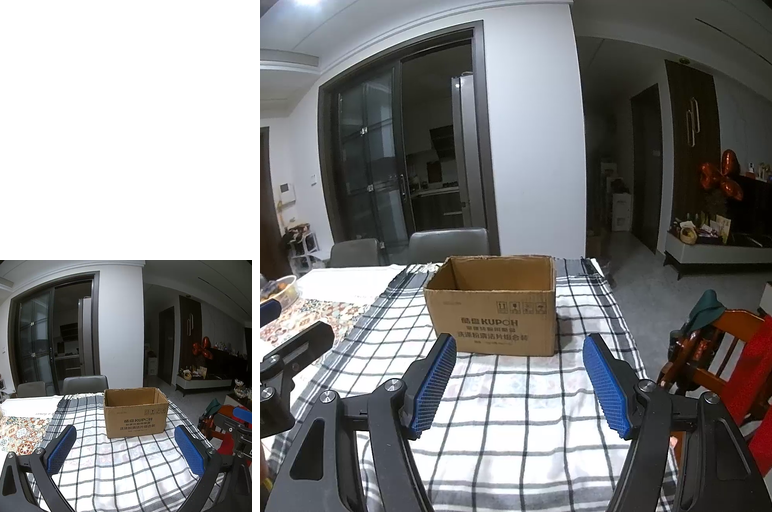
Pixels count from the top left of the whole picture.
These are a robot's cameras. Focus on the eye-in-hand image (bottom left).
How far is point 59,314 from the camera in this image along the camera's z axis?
9.279 ft

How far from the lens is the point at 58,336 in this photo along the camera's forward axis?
320.4 cm

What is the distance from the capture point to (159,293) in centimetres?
247.6

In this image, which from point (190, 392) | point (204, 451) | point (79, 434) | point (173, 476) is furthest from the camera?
point (190, 392)

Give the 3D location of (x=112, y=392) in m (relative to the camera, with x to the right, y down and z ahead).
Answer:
(-0.056, 0.030, 0.518)

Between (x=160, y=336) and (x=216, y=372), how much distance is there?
1.95 metres

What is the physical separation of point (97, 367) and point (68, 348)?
2.66 metres

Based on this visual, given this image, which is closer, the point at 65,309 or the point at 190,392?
the point at 190,392

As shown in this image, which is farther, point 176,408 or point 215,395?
point 215,395

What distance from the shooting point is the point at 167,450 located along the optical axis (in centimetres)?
37.1

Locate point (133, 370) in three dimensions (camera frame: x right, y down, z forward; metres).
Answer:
(0.097, -0.216, 1.638)

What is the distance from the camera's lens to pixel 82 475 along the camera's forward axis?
0.27 metres

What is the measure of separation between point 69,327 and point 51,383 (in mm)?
2355

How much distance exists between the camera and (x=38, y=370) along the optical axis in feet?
4.91

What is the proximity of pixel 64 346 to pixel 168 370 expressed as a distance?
10.924 feet

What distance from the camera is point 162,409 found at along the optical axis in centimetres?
40.7

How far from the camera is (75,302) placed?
2622mm
